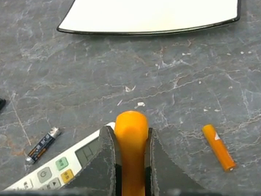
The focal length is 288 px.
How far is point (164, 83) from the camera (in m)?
0.30
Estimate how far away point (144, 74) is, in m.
0.31
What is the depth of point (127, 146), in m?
0.12
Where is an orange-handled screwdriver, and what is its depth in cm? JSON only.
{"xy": [130, 175], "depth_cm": 13.0}
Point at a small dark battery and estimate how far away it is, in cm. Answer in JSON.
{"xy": [42, 144], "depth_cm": 28.3}
